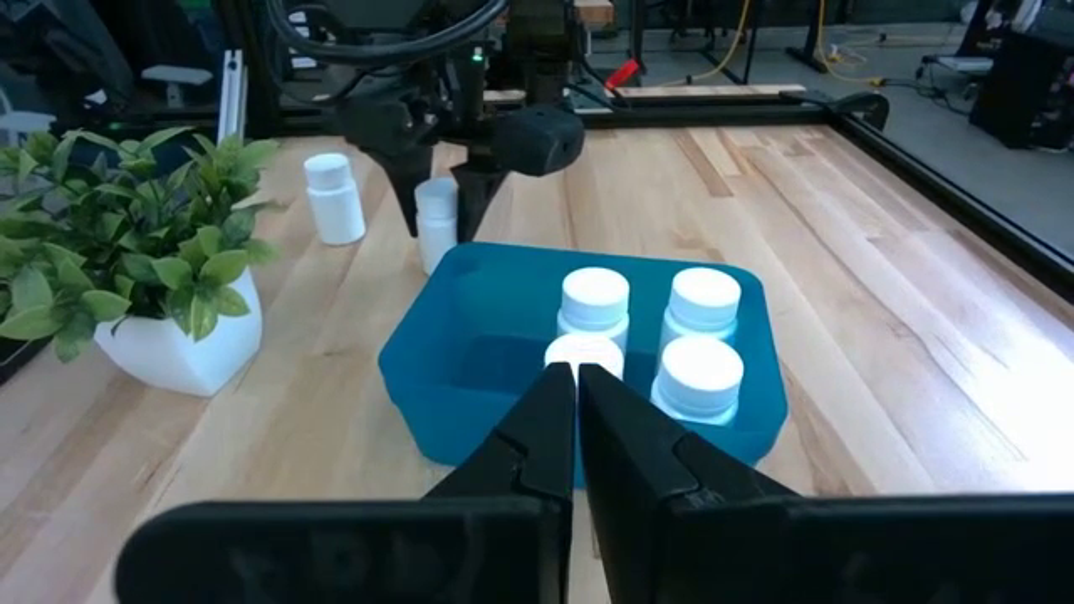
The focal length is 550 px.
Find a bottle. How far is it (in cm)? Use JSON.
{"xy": [702, 369], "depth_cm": 23.4}
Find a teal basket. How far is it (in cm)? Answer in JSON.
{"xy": [472, 338], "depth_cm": 35.8}
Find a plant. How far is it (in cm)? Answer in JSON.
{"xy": [136, 245], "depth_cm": 27.3}
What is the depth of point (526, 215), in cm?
51.8
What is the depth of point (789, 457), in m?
0.289
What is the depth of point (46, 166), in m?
0.249
